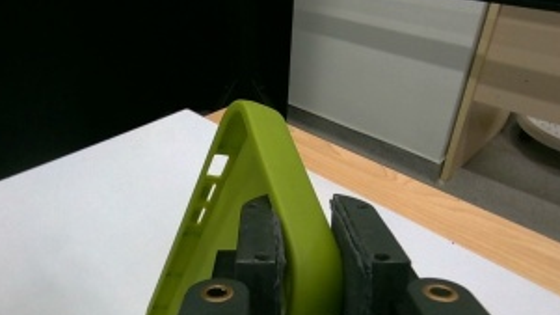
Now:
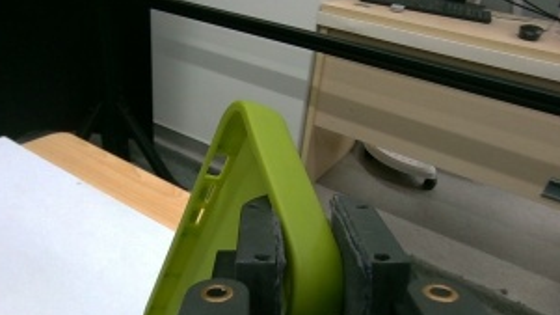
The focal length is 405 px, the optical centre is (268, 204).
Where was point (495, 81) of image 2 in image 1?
out of view
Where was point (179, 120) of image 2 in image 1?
[313, 99]
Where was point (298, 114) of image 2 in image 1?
[455, 89]
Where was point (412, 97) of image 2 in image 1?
out of view
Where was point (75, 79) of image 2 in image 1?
[215, 57]
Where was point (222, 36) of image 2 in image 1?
[368, 3]
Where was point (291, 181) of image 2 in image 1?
moved
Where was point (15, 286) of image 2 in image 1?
hidden
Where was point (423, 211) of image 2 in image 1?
out of view
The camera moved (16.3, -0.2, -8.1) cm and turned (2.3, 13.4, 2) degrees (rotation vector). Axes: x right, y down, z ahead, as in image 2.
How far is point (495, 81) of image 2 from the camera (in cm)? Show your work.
Match in image 1: out of view, so can't triangulate
Estimated depth ≈ 85.4 cm
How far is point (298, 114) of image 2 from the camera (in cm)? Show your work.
Match in image 1: (455, 89)
Lens distortion: small
Corrected for the turn = (455, 89) rotated by (-2.3, -13.4, -2) degrees = (345, 110)
Disparity in x = 345 - 298 = 47 px
Pixels from centre = 345 - 268 = 77 px
Depth = (focal length × move right - pixels from centre × move ahead) / disparity = (405 × 16.3 - 77 × (-8.1)) / 47 = (6601.5 - (-623.7)) / 47 = 7225.2 / 47 = 153.7 cm
